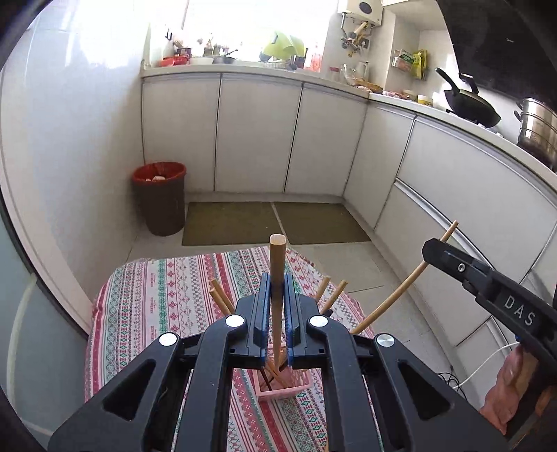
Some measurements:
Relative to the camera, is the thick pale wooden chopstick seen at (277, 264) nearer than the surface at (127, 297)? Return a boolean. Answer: true
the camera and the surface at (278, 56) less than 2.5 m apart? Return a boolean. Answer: true
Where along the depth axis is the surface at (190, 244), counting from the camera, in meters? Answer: around 0.914 m
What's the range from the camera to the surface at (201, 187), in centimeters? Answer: around 111.9 cm
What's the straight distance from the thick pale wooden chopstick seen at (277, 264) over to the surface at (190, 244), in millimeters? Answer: around 905 mm
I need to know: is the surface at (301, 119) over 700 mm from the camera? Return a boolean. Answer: true
